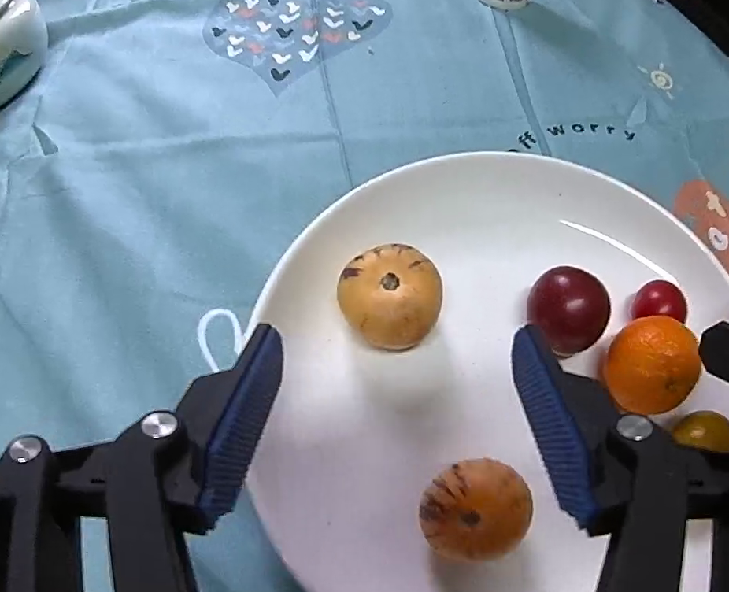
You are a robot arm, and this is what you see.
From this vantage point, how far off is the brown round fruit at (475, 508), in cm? around 14.9 cm
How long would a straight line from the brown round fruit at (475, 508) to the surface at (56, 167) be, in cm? around 31.3 cm
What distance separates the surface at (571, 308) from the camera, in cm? around 19.8 cm
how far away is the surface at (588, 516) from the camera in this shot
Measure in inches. around 2.7 in
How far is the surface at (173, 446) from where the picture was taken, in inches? around 3.1 in
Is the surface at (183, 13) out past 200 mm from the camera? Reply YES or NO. YES
